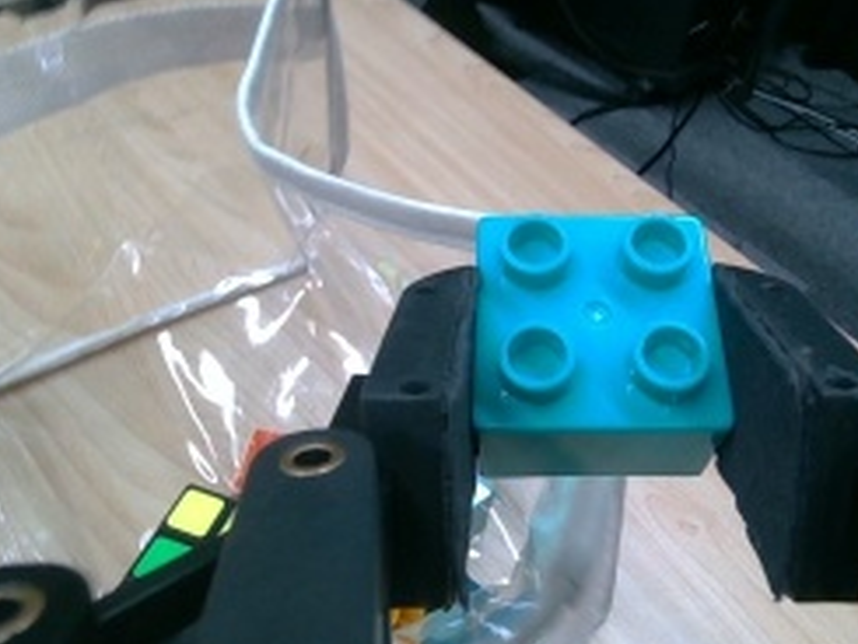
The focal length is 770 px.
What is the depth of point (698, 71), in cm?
174.9
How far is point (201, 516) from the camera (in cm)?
25.9
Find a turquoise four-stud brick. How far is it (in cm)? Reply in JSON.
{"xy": [600, 369], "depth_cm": 9.4}
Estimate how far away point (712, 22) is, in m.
1.791
